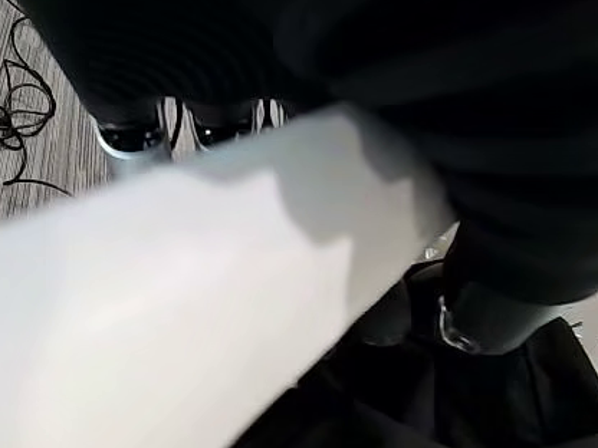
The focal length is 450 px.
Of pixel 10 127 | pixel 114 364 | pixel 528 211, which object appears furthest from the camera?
pixel 10 127

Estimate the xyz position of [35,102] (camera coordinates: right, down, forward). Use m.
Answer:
(-0.532, -0.241, 0.934)

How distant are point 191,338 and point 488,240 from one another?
5.2 centimetres

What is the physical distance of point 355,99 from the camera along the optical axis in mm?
67

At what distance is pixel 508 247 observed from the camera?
74 mm

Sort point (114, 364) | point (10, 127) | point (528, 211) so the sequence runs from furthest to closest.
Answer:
1. point (10, 127)
2. point (528, 211)
3. point (114, 364)

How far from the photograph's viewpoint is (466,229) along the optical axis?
78 millimetres

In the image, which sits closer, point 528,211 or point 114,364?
point 114,364

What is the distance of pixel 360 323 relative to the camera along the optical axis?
10.5cm

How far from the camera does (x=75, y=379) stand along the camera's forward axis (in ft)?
0.136

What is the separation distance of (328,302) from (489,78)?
3.3 centimetres

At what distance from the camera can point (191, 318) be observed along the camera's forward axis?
0.049 meters

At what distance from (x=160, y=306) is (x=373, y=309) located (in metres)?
0.065

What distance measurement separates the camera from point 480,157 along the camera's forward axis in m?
0.063

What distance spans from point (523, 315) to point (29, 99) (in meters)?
1.056

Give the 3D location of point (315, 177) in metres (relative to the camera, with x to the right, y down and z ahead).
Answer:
(0.002, -0.006, 0.065)

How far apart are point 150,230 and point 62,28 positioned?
0.040m

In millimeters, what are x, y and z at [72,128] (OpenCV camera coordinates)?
(-472, -195, 960)

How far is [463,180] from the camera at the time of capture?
70mm

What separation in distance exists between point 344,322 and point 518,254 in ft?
0.102

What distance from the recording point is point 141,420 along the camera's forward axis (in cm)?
4.4

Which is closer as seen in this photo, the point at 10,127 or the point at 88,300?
the point at 88,300

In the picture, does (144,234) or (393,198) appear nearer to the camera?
(144,234)
